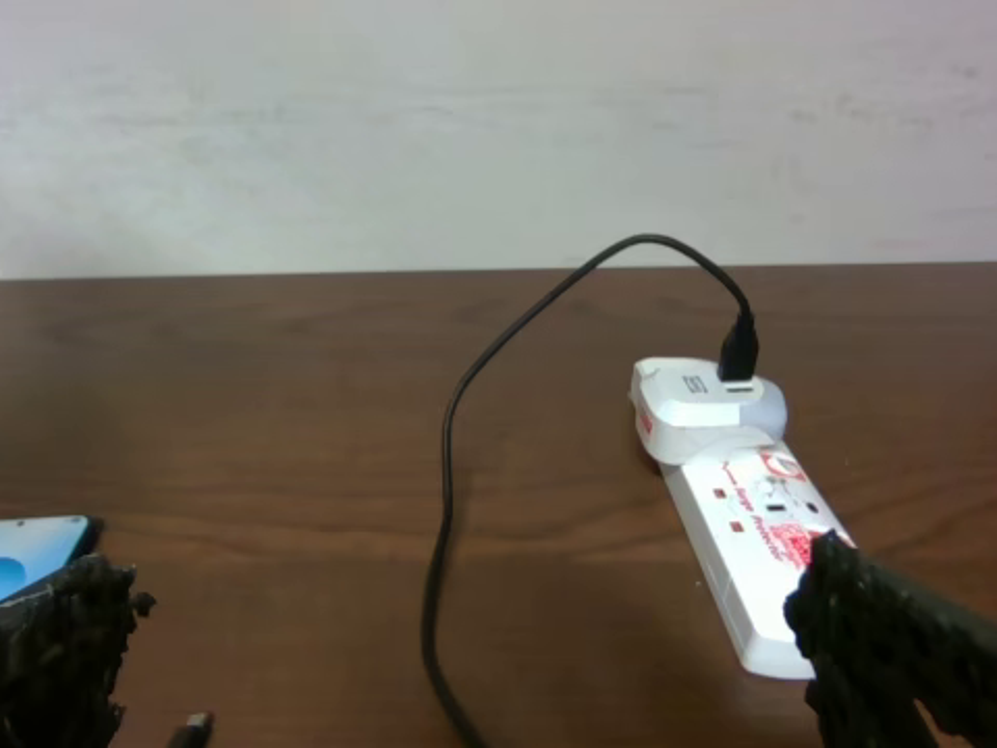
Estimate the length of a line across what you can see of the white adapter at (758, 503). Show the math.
Real span ≈ 6.3 cm
Edges: (689, 535), (810, 480)
Apparent span = √((810 − 689)² + (535 − 480)²) = 133 px
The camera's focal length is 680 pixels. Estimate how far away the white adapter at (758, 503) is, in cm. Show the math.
Depth = focal length × real span / apparent span = 680 × 6.3 / 133 = 32.2 cm
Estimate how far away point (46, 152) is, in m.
0.561
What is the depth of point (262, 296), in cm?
59.0
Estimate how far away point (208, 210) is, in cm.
58.7
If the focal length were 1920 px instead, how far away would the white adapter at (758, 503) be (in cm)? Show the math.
Depth = focal length × real span / apparent span = 1920 × 6.3 / 133 = 90.9 cm
